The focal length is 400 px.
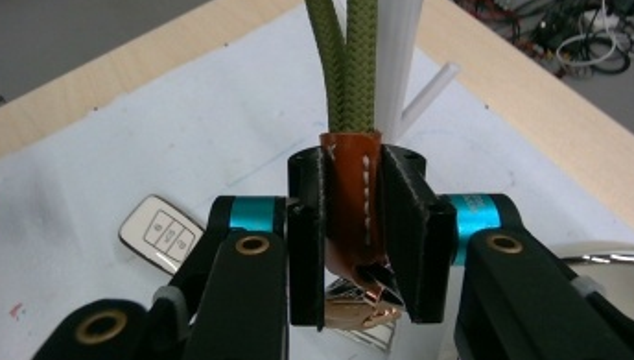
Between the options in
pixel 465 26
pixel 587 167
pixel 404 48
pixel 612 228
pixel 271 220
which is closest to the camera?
pixel 271 220

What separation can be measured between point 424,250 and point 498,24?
4.460 ft

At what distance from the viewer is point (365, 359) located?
9.39 inches

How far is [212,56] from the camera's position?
35.9 cm

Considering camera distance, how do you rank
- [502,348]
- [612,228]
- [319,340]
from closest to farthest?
1. [502,348]
2. [319,340]
3. [612,228]

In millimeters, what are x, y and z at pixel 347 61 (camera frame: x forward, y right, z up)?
(103, 8, 31)

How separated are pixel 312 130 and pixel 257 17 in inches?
6.44

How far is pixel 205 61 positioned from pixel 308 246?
12.56 inches

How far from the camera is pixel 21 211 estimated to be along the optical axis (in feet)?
0.98

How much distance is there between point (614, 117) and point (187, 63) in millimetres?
1136

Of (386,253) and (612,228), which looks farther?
(612,228)

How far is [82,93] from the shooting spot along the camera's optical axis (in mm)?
371

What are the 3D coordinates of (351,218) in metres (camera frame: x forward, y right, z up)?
(0.096, 0.008, -0.009)

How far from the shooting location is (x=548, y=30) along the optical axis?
116.4cm

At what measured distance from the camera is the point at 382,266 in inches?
3.80

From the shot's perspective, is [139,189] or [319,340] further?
[139,189]

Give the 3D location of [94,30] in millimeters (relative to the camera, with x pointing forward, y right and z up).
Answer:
(1269, -724, 487)

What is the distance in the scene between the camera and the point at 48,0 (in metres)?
1.35

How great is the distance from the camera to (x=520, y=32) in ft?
3.95

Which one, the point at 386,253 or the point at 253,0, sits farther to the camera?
the point at 253,0

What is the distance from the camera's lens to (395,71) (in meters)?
0.15

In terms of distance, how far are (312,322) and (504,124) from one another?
0.28 metres

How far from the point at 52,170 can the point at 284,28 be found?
0.23 m
